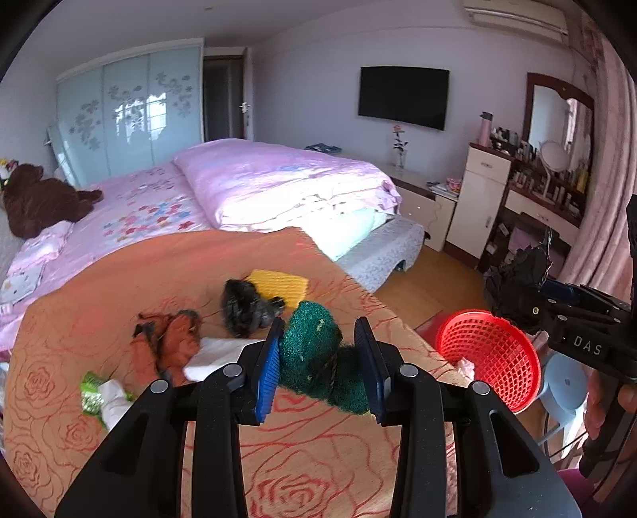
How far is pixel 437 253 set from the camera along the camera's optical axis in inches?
61.83

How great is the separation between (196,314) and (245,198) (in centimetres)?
56.4

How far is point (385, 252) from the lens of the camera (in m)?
1.069

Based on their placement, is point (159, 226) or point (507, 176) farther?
point (507, 176)

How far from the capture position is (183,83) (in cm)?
231.3

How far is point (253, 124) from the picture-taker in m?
3.731

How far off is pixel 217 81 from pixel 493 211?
4033mm

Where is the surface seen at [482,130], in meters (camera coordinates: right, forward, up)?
(1.007, 1.092, 0.825)

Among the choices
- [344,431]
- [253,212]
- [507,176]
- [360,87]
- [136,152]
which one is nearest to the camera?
[344,431]

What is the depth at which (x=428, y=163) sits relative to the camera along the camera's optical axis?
5.836 ft

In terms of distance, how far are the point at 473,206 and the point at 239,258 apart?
146.3 centimetres

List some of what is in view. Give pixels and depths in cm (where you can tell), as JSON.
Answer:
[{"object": "green snack wrapper", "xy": [90, 393]}, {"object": "white crumpled tissue", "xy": [215, 355], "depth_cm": 19.4}, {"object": "black crumpled bag", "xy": [243, 307], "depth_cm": 24.3}, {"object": "rust-brown crumpled bag", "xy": [171, 339], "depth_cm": 17.9}, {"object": "yellow ridged sponge", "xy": [281, 285], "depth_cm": 30.4}, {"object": "orange rose-patterned bedspread", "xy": [311, 450], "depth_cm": 15.9}]

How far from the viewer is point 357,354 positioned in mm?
104

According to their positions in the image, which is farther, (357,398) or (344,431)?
(344,431)

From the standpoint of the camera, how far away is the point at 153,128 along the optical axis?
7.967 ft

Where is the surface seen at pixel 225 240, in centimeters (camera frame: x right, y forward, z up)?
(-17.1, 43.0, 4.6)

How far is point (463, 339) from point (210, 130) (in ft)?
13.322

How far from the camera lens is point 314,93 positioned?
7.957ft
